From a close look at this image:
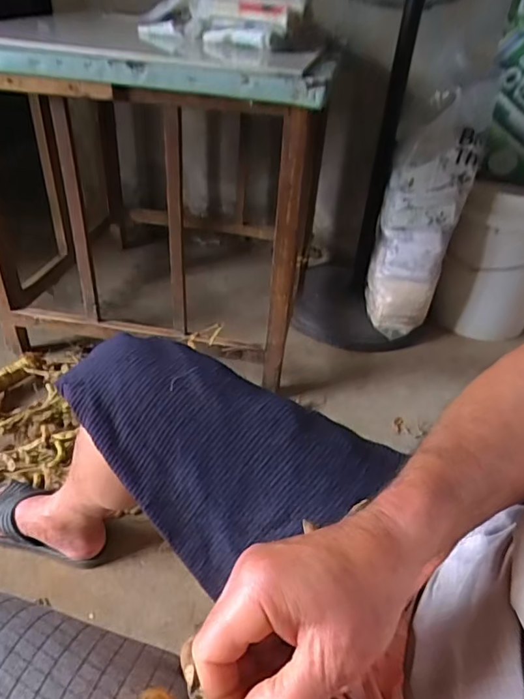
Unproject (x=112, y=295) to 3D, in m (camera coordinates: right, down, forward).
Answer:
(-0.423, -0.152, 1.470)

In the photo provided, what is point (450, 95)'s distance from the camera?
1.28 meters

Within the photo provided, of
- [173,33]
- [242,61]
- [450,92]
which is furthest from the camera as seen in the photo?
[450,92]

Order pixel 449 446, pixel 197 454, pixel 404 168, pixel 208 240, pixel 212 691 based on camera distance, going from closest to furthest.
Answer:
pixel 212 691
pixel 449 446
pixel 197 454
pixel 404 168
pixel 208 240

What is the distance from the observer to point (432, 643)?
33.6cm

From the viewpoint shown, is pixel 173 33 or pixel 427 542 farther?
pixel 173 33

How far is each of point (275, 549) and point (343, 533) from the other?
0.121 feet

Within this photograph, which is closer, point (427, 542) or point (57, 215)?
point (427, 542)

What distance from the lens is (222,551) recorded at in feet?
1.53

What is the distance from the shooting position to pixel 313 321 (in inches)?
51.49

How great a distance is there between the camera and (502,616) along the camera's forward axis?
0.31 metres

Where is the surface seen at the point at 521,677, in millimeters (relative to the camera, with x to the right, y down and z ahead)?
(143, 180, 285)

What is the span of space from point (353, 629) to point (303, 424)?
0.745ft

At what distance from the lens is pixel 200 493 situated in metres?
0.45

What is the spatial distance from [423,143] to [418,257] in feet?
0.82

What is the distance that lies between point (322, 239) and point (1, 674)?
5.008 ft

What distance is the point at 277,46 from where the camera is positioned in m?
0.87

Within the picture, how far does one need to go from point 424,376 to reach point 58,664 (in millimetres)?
1121

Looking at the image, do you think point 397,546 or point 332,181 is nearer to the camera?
point 397,546

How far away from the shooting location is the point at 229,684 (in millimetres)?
253

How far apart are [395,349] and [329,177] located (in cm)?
54.3

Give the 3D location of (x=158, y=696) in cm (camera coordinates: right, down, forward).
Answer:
(-4.8, 15.9, 23.8)

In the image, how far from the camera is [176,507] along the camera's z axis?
46.1 cm
